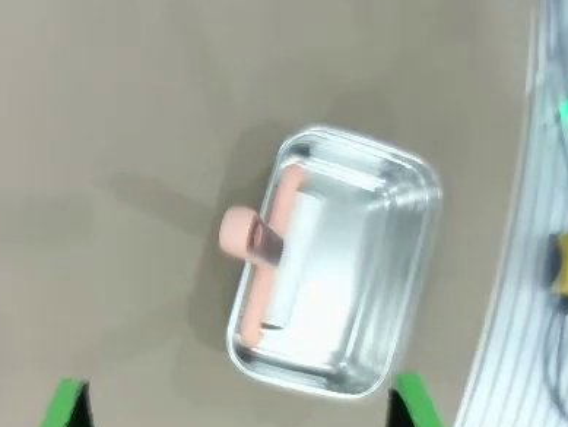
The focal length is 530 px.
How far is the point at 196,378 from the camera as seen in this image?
0.40 metres

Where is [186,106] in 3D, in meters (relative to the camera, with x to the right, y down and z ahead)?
(-0.078, -0.087, 0.417)

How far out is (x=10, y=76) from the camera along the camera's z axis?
1.256 feet

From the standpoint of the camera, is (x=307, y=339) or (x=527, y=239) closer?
(x=307, y=339)

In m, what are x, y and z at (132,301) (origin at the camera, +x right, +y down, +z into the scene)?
(-0.117, 0.068, 0.396)

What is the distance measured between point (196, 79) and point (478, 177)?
0.27 metres

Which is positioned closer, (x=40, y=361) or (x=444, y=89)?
(x=40, y=361)

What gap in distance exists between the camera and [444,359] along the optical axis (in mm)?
459

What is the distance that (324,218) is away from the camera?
43.8 cm

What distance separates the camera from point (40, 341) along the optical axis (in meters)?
0.37

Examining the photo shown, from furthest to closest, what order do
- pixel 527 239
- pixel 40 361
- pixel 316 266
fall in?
pixel 527 239
pixel 316 266
pixel 40 361

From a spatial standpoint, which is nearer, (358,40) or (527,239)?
(358,40)

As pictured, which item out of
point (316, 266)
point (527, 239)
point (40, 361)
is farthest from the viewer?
point (527, 239)

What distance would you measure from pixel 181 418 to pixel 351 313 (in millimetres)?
164

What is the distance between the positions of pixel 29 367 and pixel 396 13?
443 millimetres

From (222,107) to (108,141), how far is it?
0.313 feet

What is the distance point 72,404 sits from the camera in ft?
0.37

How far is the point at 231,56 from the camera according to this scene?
1.405ft

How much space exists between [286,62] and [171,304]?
222mm

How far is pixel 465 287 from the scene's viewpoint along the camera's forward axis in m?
0.47

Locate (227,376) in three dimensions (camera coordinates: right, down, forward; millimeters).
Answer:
(-44, 130, 409)

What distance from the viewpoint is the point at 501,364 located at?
0.64 m

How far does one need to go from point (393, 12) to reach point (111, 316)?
365 millimetres
